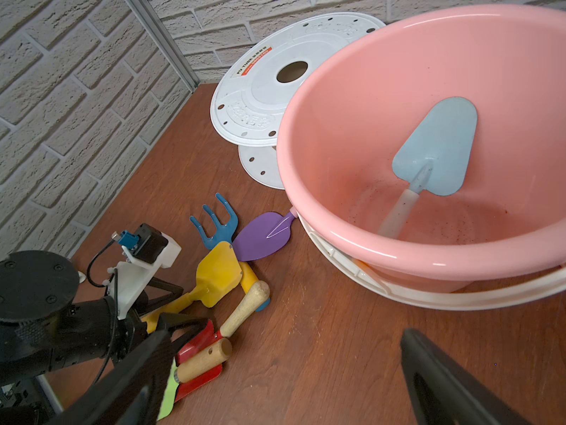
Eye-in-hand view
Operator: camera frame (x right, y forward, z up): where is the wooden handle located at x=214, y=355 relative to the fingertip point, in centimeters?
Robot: (-8.7, 19.0, -11.3)
